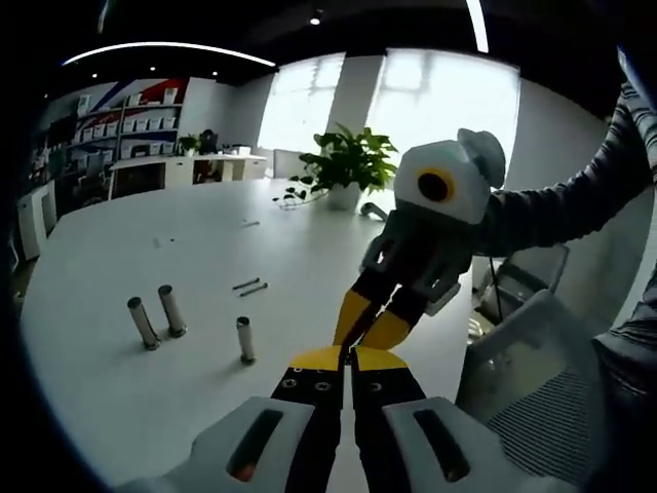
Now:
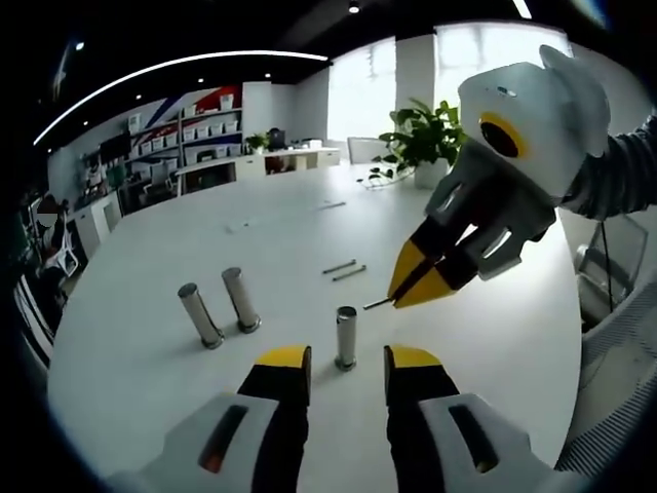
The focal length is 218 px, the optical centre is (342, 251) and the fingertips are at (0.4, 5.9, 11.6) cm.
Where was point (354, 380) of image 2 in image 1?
[255, 372]
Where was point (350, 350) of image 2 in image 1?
[249, 349]
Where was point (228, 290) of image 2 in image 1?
[162, 302]
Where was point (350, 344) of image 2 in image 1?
[248, 344]
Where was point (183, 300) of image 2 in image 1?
[131, 310]
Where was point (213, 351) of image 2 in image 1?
[152, 352]
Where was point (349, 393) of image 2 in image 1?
[253, 383]
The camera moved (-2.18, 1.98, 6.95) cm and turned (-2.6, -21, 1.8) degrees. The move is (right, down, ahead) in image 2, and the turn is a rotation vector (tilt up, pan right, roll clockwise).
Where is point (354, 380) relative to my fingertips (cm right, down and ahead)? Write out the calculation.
Match in image 1: (255, 372)
Lens distortion: too large to triangulate
Depth by eye ~ 15.2 cm
Right of the camera ~ 1.0 cm
Down from the camera ~ 10.3 cm
Offset = (right, down, depth) - fingertips = (1.0, 10.3, 15.2) - (0.4, 5.9, 11.6) = (0.6, 4.4, 3.6) cm
Between the fingers? no
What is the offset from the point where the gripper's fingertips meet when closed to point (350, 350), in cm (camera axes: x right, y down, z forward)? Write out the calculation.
Match in image 1: (249, 349)
Lens distortion: too large to triangulate
Depth by eye ~ 15.1 cm
Right of the camera ~ 0.6 cm
Down from the camera ~ 7.4 cm
Offset = (right, down, depth) - fingertips = (0.6, 7.4, 15.1) - (0.4, 5.9, 11.6) = (0.2, 1.5, 3.5) cm
Between the fingers? no
